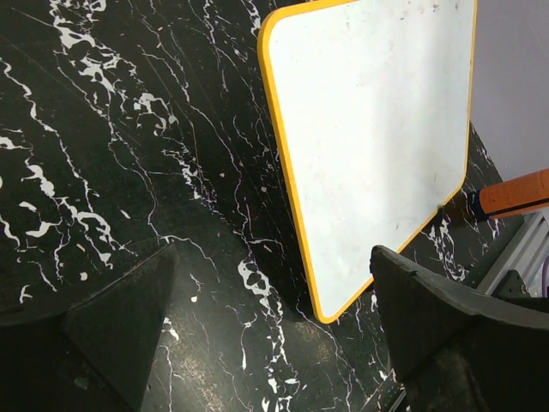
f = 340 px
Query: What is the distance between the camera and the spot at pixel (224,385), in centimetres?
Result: 29.1 cm
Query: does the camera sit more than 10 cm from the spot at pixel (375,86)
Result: yes
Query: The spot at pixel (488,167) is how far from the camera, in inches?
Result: 25.0 in
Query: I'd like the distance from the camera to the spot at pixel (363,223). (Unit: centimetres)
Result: 33.5 cm
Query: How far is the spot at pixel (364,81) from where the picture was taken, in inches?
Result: 11.2 in
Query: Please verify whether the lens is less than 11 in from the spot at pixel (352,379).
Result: no
